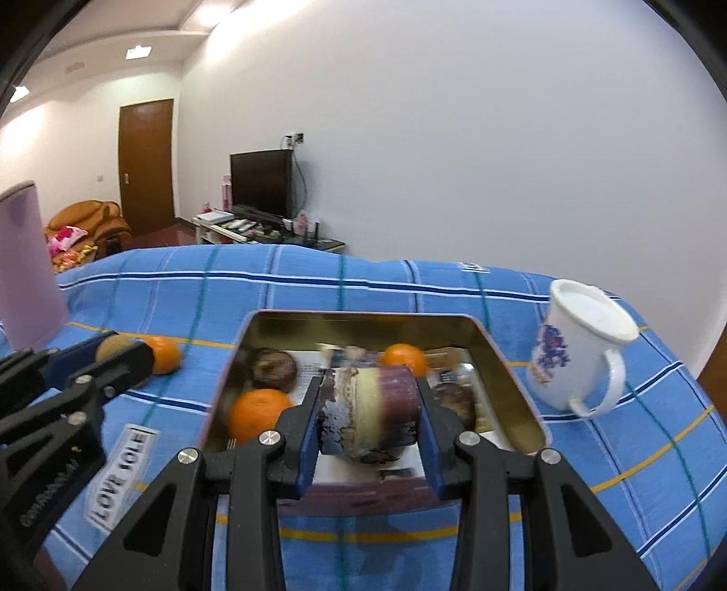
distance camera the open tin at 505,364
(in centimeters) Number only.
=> 18.9
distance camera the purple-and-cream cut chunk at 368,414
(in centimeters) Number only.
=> 9.4
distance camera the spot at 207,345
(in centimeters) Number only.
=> 24.5
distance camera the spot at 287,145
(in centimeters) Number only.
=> 153.5
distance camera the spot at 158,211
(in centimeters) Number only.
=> 317.4
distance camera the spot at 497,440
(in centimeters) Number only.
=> 17.9
